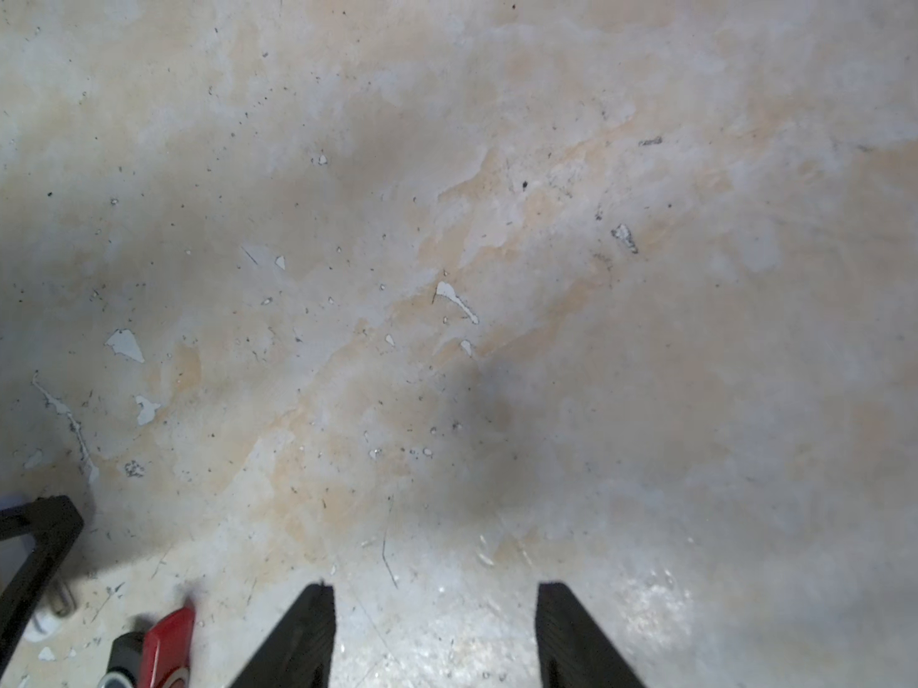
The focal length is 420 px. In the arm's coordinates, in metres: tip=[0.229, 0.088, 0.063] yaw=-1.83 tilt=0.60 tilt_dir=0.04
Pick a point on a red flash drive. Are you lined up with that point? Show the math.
Red flash drive: pixel (166, 670)
Where the gripper would land if lowered vertically: (447, 540)
Gap right in the picture ~ -0.102 m
Gap up in the picture ~ -0.045 m
Picture right, in the arm's axes = (cos(yaw), sin(yaw)) = (cos(-1.83), sin(-1.83)) = (-0.256, -0.967)
Picture up, in the arm's axes = (-sin(yaw), cos(yaw)) = (0.967, -0.256)
Move = gap right * picture right + gap up * picture up = -0.102 * (-0.256, -0.967) + (-0.045) * (0.967, -0.256) = (-0.017, 0.110) m
Target = tip + move = (0.229, 0.088) + (-0.017, 0.110) = (0.212, 0.198) m
Length of the move = sqrt((-0.017)**2 + 0.110**2) = 0.111 m
Lined up (within 0.02 m)? 0.111 >= 0.02, so no
